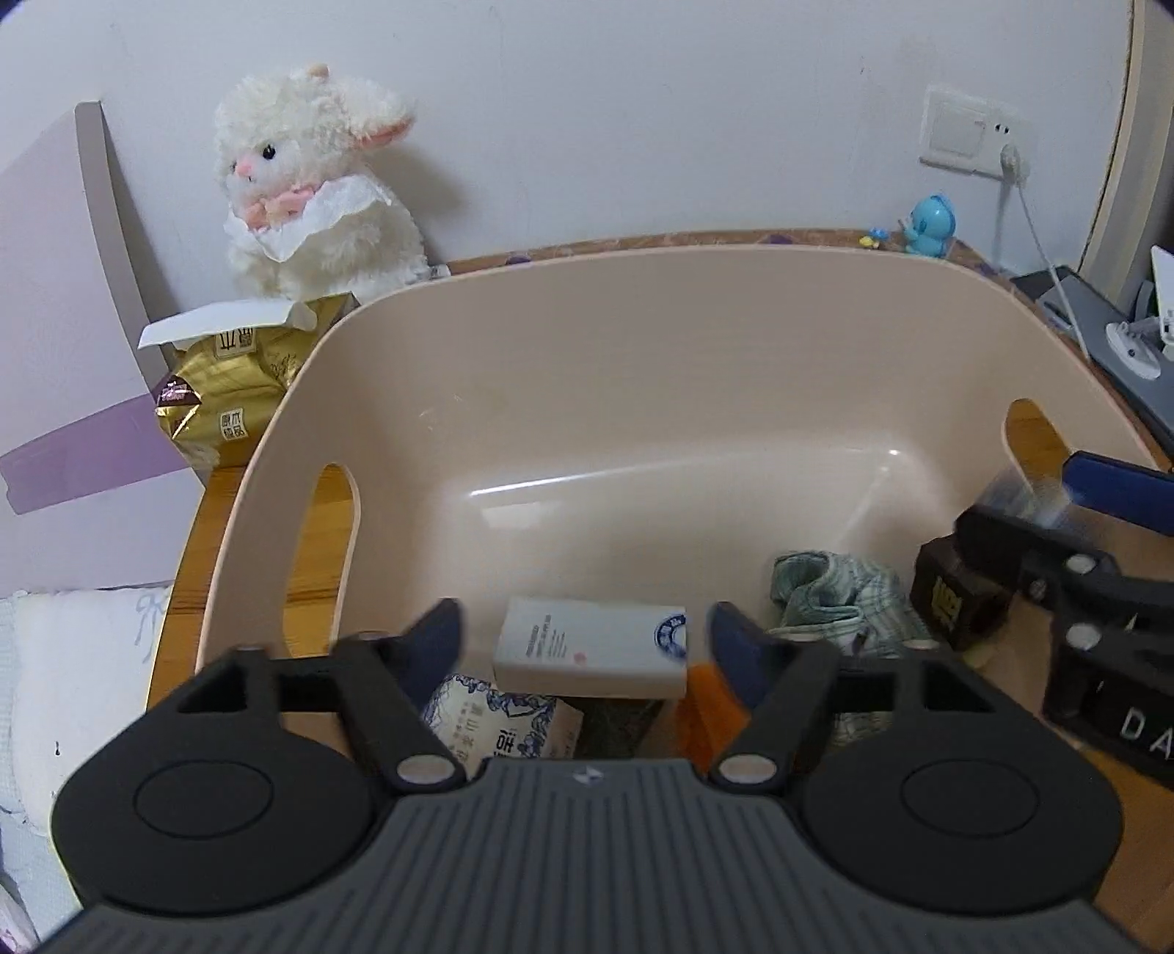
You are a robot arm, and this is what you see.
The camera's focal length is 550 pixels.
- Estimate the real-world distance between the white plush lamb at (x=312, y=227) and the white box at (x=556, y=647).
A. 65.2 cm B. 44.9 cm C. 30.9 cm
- C
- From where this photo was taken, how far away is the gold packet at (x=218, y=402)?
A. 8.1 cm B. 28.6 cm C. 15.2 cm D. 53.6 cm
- B
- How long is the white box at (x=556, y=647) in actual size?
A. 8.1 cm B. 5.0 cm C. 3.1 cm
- B
